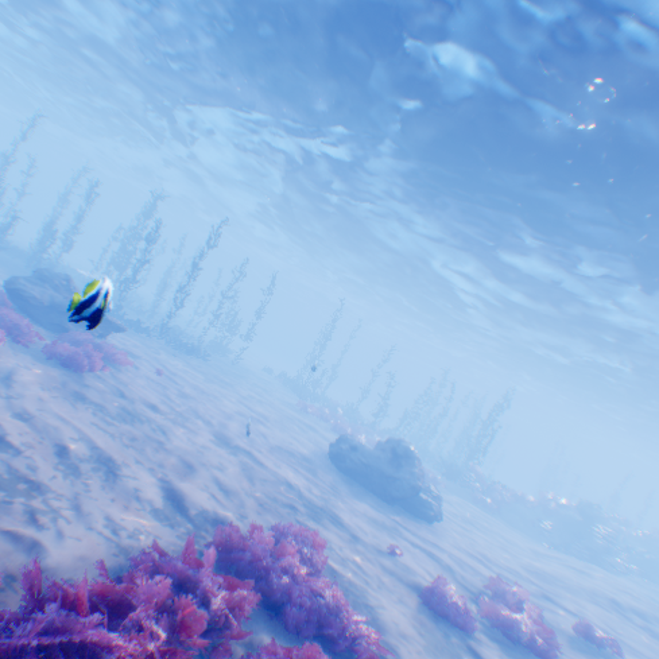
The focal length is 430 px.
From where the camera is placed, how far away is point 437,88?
13890 millimetres

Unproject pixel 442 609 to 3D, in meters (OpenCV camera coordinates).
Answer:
(2.37, 5.98, 9.17)

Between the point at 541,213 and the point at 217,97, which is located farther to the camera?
the point at 217,97

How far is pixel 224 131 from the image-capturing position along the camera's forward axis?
2563cm

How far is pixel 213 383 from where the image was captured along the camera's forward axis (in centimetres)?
2077

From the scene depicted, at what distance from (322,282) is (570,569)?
4516 centimetres

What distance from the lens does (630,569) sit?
26359 mm

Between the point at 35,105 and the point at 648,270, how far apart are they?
55.4 meters

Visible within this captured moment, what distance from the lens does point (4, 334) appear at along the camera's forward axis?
32.9 ft

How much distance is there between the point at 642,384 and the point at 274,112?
30.8 meters

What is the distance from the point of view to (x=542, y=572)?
17.1 m

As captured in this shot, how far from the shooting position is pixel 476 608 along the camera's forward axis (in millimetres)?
10346

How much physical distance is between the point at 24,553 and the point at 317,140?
2024cm

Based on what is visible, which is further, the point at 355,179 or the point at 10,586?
the point at 355,179

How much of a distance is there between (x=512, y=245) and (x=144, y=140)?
31.1 metres

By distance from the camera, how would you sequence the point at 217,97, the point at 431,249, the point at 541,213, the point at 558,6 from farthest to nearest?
the point at 431,249, the point at 217,97, the point at 541,213, the point at 558,6

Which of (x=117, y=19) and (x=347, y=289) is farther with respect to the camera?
(x=347, y=289)

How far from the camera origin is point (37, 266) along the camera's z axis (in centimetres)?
2288

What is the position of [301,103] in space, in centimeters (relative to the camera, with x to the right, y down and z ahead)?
(-127, -953, 1852)

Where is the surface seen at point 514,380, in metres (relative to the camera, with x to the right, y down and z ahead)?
(23.59, 6.77, 57.23)

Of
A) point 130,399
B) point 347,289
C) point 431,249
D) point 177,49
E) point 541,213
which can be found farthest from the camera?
point 347,289

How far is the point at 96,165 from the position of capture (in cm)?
6171

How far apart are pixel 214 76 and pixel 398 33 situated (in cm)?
1082
